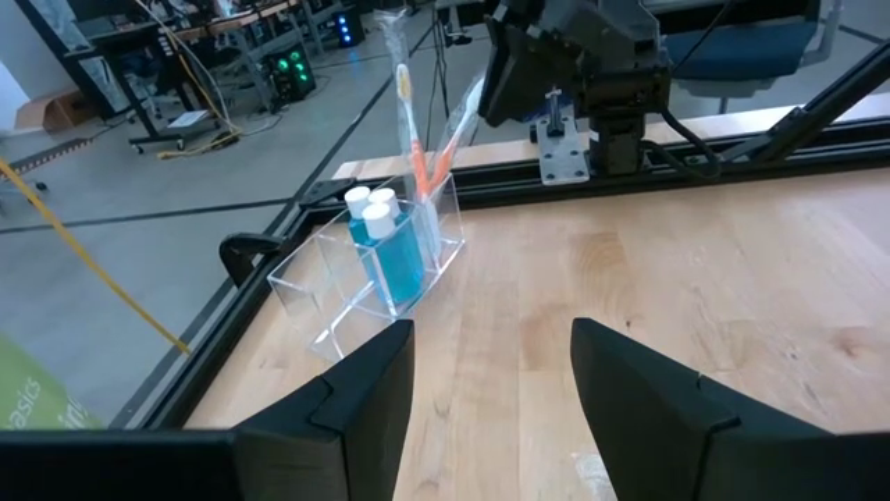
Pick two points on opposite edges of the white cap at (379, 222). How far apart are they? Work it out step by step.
Real size ≈ 2.9 cm
Edges: (373, 203), (384, 237)
Size in pixels = √((384 - 373)² + (237 - 203)²) = 36 px
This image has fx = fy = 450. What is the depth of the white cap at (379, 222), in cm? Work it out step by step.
Depth = focal length · real size / size in pixels = 450 · 2.9 / 36 = 36.2 cm
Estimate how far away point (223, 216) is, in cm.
260.4
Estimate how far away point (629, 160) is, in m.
0.460
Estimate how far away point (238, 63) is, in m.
4.019
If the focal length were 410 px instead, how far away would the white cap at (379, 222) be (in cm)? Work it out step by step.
Depth = focal length · real size / size in pixels = 410 · 2.9 / 36 = 33.0 cm
